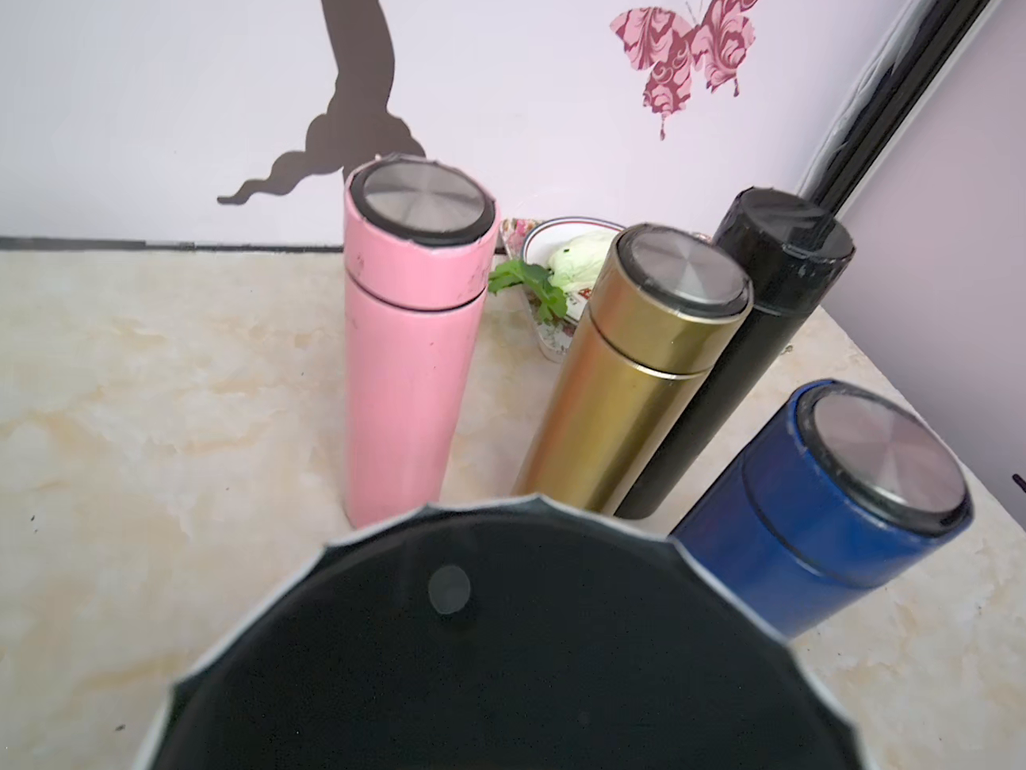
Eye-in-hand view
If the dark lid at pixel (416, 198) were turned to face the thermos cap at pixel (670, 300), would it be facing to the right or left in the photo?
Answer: right
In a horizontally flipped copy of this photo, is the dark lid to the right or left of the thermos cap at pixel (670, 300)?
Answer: right
